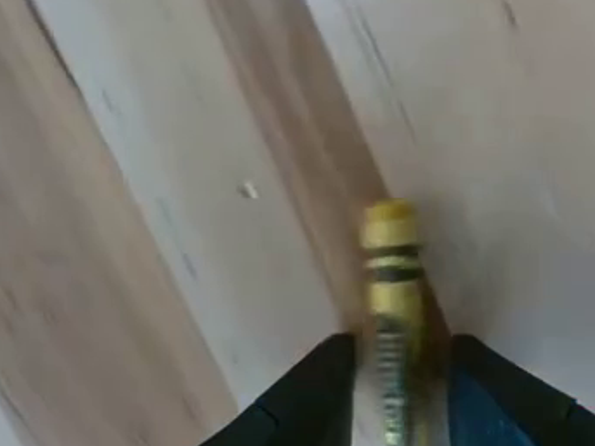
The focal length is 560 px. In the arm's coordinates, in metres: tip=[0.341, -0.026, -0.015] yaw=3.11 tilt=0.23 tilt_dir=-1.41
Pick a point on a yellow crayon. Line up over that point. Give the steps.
Yellow crayon: at (392, 389)
Where the gripper would land: (404, 362)
Error right in the image ≈ -0.002 m
Error up in the image ≈ -0.002 m
Image right, in the arm's axes = (cos(yaw), sin(yaw)) = (cos(3.11), sin(3.11)) = (-1.000, 0.032)
Image up, in the arm's axes = (-sin(yaw), cos(yaw)) = (-0.032, -1.000)
Move = error right · image right + error up · image up = -0.002 · (-1.000, 0.032) + (-0.002) · (-0.032, -1.000) = (0.002, 0.002) m
Target = tip + move = (0.341, -0.026) + (0.002, 0.002) = (0.343, -0.024) m
Length of the move = √(0.002² + 0.002²) = 0.003 m
Lined up to begin with (within 0.02 m)? 0.003 < 0.02, so yes
